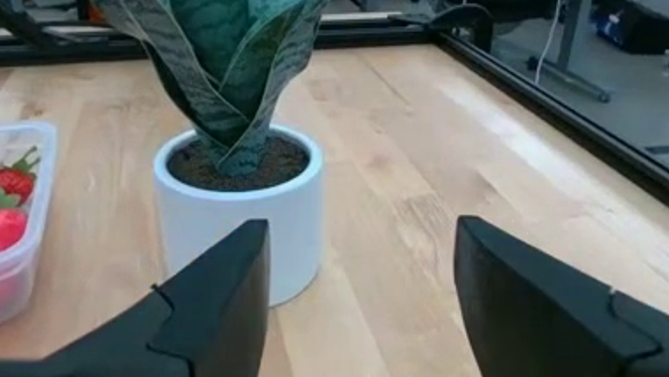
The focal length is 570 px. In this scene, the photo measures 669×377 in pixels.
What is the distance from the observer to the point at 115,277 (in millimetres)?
333

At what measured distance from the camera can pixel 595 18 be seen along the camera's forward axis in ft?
12.582

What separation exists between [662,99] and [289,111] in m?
3.023

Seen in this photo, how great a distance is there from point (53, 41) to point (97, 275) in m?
0.452

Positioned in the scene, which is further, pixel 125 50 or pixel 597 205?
pixel 125 50

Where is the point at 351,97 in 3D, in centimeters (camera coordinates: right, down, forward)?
(1.7, -9.6, 59.8)

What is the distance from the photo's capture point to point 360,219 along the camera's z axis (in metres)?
0.396

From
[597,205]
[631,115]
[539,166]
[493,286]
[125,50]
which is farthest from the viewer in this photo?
[631,115]

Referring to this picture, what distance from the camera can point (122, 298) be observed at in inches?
12.47

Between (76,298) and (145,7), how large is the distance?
0.175 meters

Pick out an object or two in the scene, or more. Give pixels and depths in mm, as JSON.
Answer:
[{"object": "strawberry", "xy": [7, 182], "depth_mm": 353}]

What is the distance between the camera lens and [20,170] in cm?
37.4

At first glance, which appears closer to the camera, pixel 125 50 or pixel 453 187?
pixel 453 187

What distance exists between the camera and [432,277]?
34.7 centimetres

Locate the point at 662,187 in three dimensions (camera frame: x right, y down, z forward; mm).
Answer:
(244, -1, 437)

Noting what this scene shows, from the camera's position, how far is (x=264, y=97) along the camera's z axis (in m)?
0.268

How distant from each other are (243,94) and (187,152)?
73mm

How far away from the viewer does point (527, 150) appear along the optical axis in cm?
50.0
